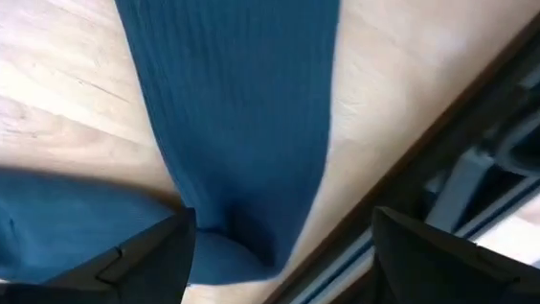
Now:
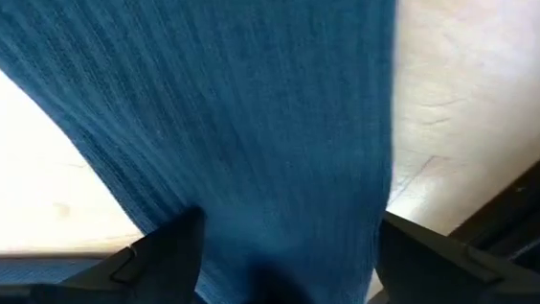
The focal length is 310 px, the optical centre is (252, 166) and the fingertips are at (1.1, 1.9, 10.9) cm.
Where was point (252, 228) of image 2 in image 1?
[233, 164]
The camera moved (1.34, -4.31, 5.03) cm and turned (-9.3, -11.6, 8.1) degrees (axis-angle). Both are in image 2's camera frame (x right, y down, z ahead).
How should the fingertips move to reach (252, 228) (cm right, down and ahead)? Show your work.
In image 1: (233, 164)
Lens distortion: small
With the camera's turn undone = (233, 164) rotated by (9.3, 11.6, -8.1) degrees = (292, 111)
Disparity in y = 111 - 228 = -117 px
Pixels from centre = 111 - 166 = -55 px
Depth = (focal length * move down - pixels from centre * move ahead) / disparity = (310 * (-4.31) - (-55) * 5.03) / (-117) = (-1336.1 - (-276.65)) / (-117) = -1059.45 / (-117) = 9.1 cm
Right of the camera = (x - centre x) * depth / focal length = (252 - 252) * 9.1 / 310 = 0.0 cm
Down from the camera = (y - centre y) * depth / focal length = (228 - 166) * 9.1 / 310 = 1.8 cm
From the fingertips = (right, down, depth) - fingertips = (0.0, 1.8, 9.1) - (1.1, 1.9, 10.9) = (-1.1, -0.1, -1.8) cm
Between the fingers? yes
